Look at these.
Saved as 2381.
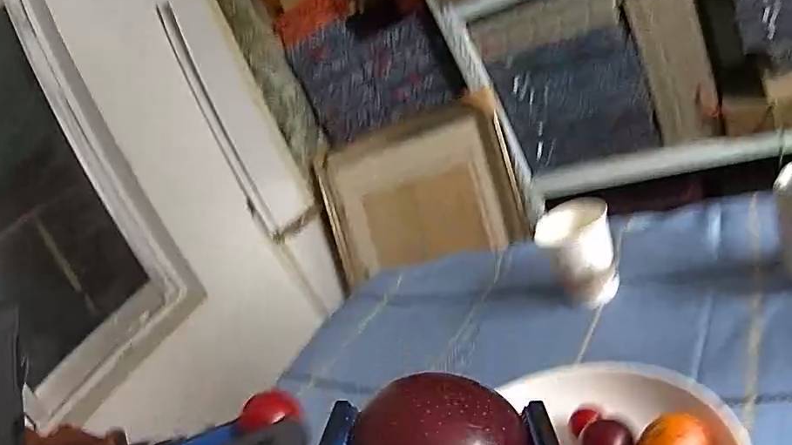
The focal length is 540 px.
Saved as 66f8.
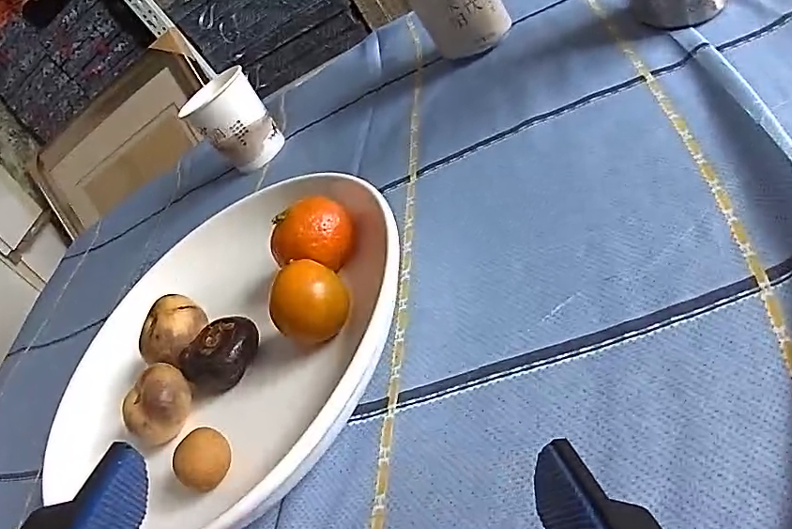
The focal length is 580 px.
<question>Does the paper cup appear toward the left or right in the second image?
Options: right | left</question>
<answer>left</answer>
